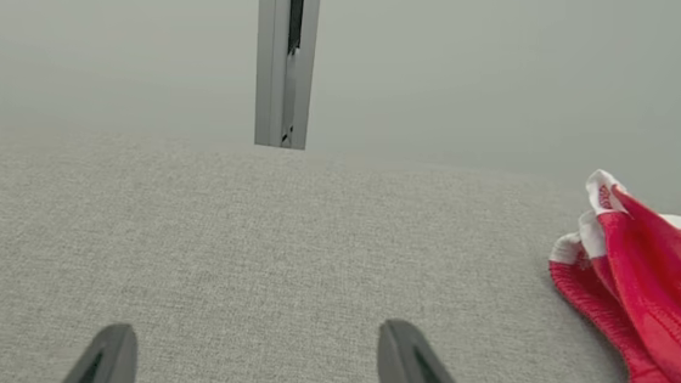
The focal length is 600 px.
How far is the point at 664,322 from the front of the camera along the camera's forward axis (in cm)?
25.0

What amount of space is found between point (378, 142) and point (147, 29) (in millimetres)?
262

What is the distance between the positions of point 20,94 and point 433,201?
483 millimetres

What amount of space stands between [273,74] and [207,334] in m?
0.407

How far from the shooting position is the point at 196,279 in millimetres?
272

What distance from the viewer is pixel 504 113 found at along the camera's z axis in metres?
0.630

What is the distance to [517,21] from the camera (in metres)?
0.592

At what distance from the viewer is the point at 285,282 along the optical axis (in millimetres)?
280

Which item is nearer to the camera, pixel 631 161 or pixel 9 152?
pixel 9 152

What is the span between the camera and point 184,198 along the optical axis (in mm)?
333

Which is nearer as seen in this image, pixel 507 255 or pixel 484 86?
pixel 507 255

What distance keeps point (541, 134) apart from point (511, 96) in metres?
0.053

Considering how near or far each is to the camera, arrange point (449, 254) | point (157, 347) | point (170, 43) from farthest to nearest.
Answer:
1. point (170, 43)
2. point (449, 254)
3. point (157, 347)

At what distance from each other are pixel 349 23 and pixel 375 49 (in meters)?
0.035

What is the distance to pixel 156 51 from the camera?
1.954ft

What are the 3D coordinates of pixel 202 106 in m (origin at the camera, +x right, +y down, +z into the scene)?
(-0.145, -0.090, 0.619)

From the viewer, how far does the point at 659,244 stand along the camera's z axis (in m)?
0.266

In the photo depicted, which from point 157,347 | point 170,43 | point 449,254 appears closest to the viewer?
point 157,347

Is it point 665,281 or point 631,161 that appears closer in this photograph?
point 665,281

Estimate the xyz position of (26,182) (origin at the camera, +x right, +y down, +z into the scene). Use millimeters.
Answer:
(-184, -6, 327)

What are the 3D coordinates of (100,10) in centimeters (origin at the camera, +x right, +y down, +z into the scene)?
(-23.9, -18.2, 57.8)

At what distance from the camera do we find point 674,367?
0.235m

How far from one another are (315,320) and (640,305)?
13.2 cm
